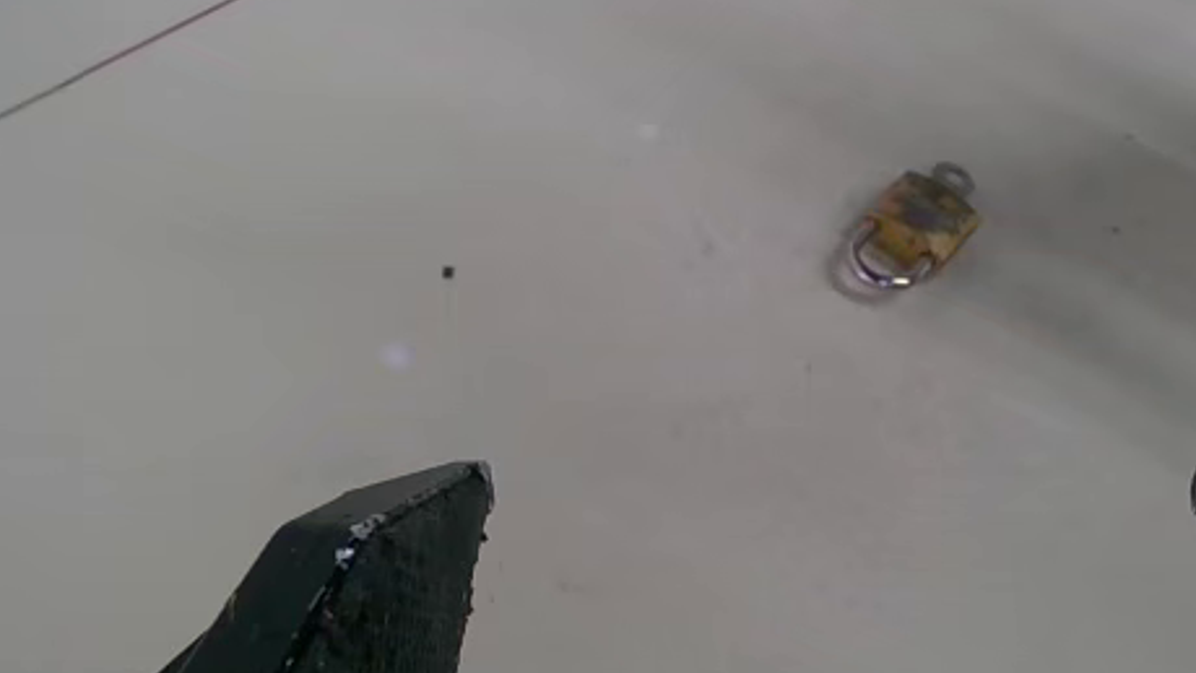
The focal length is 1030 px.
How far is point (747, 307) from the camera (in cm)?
21.7
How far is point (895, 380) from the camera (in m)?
0.216
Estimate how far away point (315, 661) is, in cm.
6.4
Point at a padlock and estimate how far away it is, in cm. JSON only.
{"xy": [916, 224], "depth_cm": 24.6}
